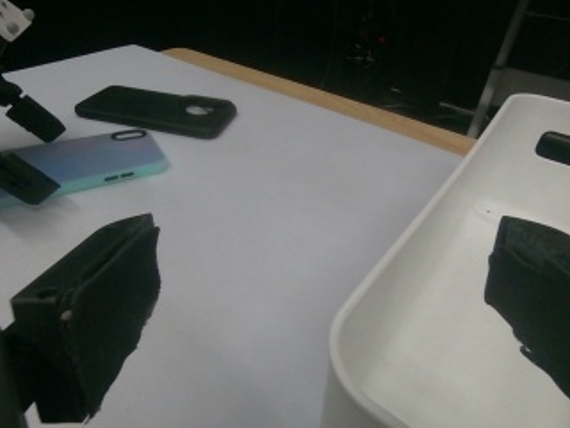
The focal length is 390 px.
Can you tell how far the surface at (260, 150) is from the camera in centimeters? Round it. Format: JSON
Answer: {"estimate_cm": 38}
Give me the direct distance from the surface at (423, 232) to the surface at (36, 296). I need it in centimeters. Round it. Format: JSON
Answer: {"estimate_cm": 14}
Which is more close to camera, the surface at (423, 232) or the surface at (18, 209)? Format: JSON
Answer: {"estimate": "surface at (423, 232)"}
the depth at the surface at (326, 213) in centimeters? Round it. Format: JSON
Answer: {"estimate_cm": 31}
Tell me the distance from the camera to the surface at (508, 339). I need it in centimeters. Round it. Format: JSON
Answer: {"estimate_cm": 22}
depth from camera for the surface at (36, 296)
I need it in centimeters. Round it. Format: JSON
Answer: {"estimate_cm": 6}
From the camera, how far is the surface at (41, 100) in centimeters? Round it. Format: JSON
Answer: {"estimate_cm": 44}
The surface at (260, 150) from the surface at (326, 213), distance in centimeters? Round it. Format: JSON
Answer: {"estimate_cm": 11}
